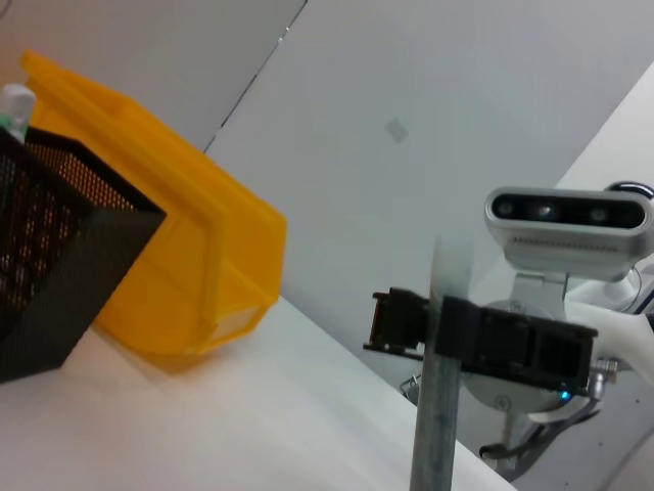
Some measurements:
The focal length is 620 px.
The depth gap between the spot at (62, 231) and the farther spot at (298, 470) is 15.6cm.
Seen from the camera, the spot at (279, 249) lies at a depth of 52.5cm.
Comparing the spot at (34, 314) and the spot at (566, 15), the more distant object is the spot at (566, 15).
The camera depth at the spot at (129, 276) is 42.1cm.
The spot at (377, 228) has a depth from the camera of 82.8cm.
